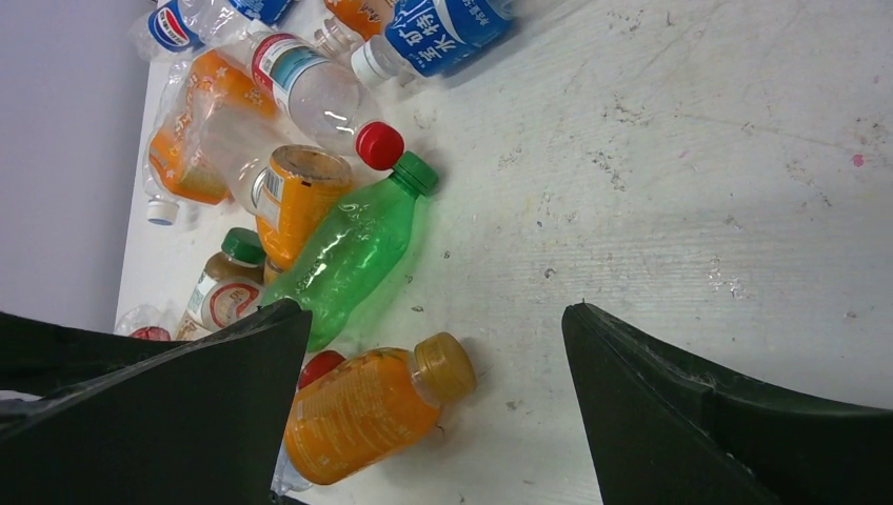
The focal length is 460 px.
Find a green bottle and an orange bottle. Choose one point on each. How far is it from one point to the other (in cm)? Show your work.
Green bottle: at (358, 244), depth ~ 30.6 cm
Orange bottle: at (366, 410), depth ~ 26.1 cm
Offset in the image plane ~ 9.7 cm
Depth offset = 30.6 - 26.1 = 4.5 cm
Distance = sqrt(offset in the image plane**2 + depth offset**2) = sqrt(9.7**2 + 4.5**2) = 10.7 cm
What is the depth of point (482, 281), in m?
0.298
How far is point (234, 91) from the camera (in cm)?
44.1
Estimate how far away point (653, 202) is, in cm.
24.1
